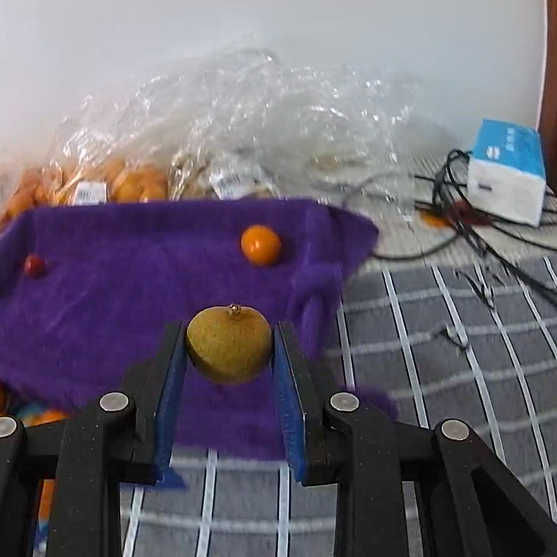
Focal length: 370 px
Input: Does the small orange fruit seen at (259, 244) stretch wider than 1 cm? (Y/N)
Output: Y
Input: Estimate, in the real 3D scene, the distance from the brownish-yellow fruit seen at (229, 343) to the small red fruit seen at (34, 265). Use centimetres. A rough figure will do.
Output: As the crow flies, the brownish-yellow fruit seen at (229, 343) to the small red fruit seen at (34, 265) is 30 cm.
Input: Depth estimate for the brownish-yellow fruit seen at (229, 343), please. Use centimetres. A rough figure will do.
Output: The scene depth at the brownish-yellow fruit seen at (229, 343) is 11 cm.
